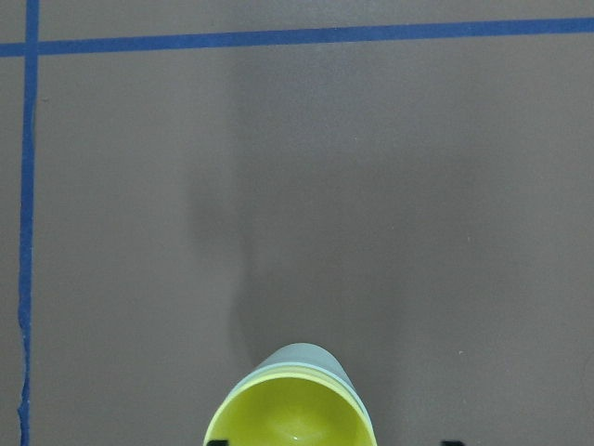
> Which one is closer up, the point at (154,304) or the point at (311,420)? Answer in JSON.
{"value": "point at (311,420)"}
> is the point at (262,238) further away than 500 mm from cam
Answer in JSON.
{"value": false}
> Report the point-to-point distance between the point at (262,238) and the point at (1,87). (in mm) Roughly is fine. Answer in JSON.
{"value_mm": 249}
